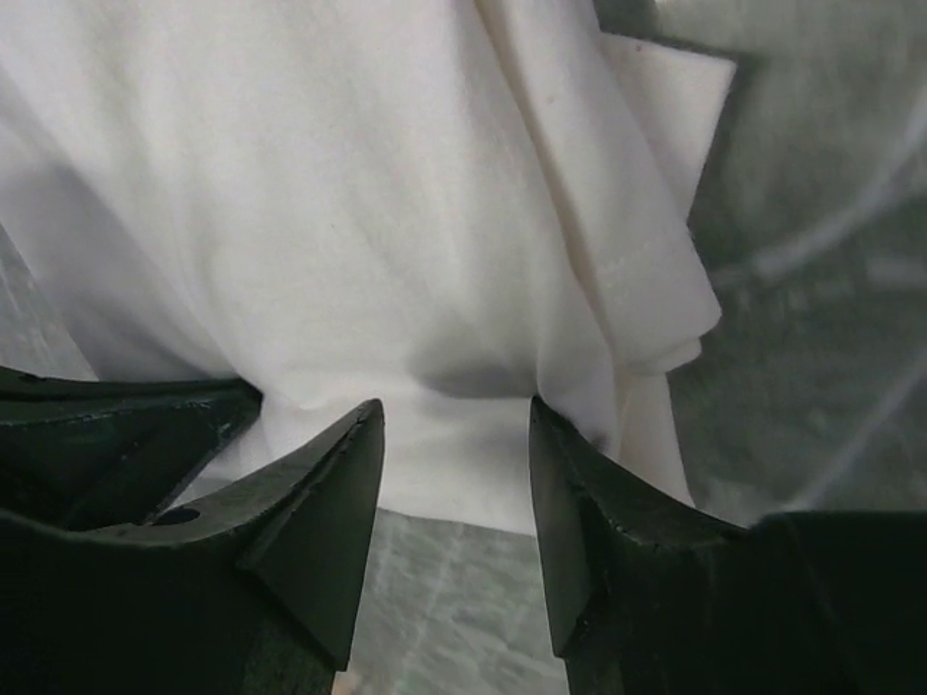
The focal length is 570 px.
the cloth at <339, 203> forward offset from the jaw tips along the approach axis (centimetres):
3.5
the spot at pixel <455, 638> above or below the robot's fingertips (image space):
below
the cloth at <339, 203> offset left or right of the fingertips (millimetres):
left 28
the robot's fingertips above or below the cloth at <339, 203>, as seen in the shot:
below
